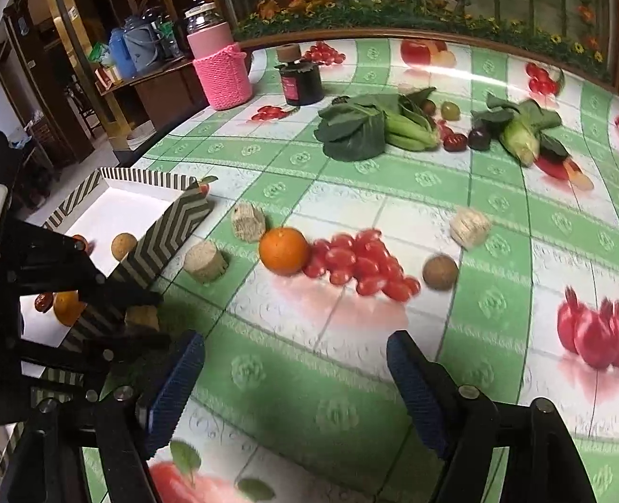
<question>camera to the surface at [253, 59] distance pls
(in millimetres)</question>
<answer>507 millimetres.</answer>
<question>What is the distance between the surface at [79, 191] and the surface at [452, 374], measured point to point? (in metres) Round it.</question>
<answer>0.44 metres.</answer>
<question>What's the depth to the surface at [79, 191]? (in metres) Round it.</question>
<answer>0.30 metres.</answer>
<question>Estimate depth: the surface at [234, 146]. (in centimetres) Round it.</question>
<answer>33 centimetres.</answer>
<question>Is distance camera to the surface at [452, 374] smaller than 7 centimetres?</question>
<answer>No.</answer>
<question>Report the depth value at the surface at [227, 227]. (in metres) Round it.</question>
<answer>0.24 metres.</answer>
